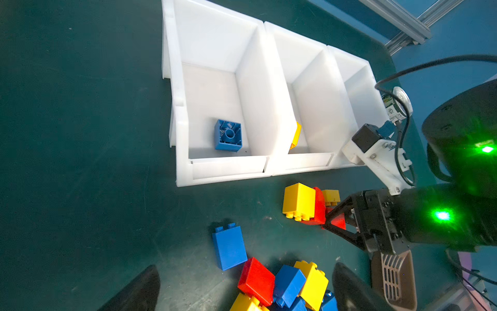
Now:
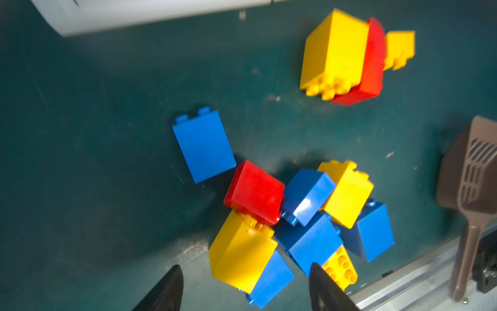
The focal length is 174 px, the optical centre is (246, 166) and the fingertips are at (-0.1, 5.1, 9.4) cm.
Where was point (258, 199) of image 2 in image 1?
[260, 286]
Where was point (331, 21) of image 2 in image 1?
[298, 187]
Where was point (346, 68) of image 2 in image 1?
[307, 209]
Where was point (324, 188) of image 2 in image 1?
[299, 280]
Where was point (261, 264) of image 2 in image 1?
out of view
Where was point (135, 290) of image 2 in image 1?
out of view
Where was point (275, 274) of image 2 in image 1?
out of view
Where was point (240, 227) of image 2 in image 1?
[250, 305]
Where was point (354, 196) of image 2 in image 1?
[317, 287]
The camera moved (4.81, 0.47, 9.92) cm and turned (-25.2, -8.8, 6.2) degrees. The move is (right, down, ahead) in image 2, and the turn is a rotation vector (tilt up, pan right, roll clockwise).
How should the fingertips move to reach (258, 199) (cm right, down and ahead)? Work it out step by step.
In image 1: (260, 286)
Lens distortion: small
With the camera's turn undone = (260, 286) rotated by (25.2, 8.8, -6.2) degrees = (290, 193)
Parallax in x = 290 − 258 = 32 px
Pixels from centre = 290 − 246 = 44 px
Depth = (focal length × move right − pixels from centre × move ahead) ÷ parallax = (174 × 4.81 − 44 × 9.92) ÷ 32 = (836.94 − 436.48) ÷ 32 = 400.46 ÷ 32 = 12.5 cm
Right of the camera ≈ 0.9 cm
Down from the camera ≈ 2.2 cm
Offset = (right, down, depth) − fingertips = (0.9, 2.2, 12.5) − (-0.1, 5.1, 9.4) = (1.0, -2.9, 3.1) cm
If I closed now, would that point be between the fingertips? no
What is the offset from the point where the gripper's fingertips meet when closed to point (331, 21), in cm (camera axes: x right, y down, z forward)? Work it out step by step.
In image 1: (298, 187)
Lens distortion: small, but non-square pixels can throw off triangulation
Depth by eye ≈ 11.8 cm
Right of the camera ≈ 5.8 cm
Down from the camera ≈ -9.2 cm
Offset = (right, down, depth) − fingertips = (5.8, -9.2, 11.8) − (-0.1, 5.1, 9.4) = (5.9, -14.3, 2.4) cm
If I closed now, would that point be between the fingertips? no
